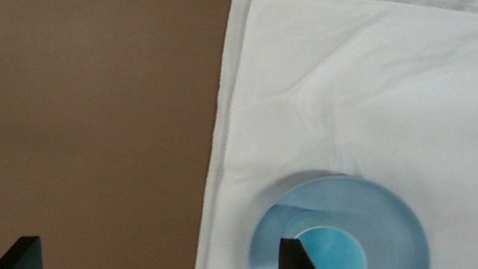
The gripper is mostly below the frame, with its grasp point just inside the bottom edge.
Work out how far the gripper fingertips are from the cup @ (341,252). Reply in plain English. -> 36.2 centimeters from the fingertips.
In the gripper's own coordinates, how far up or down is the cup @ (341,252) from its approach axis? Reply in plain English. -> It's 12.7 centimeters down.
